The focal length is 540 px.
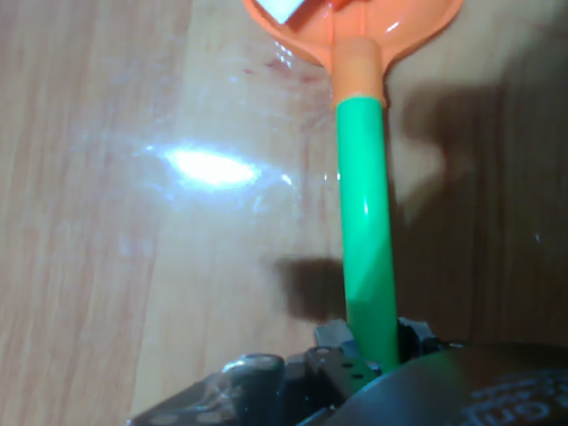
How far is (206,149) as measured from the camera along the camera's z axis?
0.902ft

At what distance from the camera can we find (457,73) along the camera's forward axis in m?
0.266

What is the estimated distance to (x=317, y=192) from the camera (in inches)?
10.86

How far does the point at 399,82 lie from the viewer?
268mm

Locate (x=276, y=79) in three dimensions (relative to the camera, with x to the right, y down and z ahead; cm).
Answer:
(-0.4, -6.7, 26.9)

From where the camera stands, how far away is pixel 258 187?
27.6 centimetres

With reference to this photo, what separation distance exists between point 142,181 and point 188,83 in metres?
0.055

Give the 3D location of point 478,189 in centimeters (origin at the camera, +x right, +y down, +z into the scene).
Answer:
(9.8, -1.2, 27.3)

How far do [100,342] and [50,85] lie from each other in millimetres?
137

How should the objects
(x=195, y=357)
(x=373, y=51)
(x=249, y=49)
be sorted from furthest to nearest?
(x=195, y=357), (x=249, y=49), (x=373, y=51)

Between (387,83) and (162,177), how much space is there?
12.3 cm

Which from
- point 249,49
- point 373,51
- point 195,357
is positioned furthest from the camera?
point 195,357

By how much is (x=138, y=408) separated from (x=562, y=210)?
0.803 feet

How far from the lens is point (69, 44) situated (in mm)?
270

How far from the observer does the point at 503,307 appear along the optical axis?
28.0 cm

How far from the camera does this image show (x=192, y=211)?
0.279 m

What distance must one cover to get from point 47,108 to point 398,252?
19.4 centimetres

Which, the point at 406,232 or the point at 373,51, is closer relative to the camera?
the point at 373,51

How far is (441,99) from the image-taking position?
0.268 metres

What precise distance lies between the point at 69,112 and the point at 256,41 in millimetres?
102

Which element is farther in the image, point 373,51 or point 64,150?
point 64,150

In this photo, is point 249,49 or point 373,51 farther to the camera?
point 249,49

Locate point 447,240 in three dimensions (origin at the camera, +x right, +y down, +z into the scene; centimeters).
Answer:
(8.3, 1.4, 27.7)
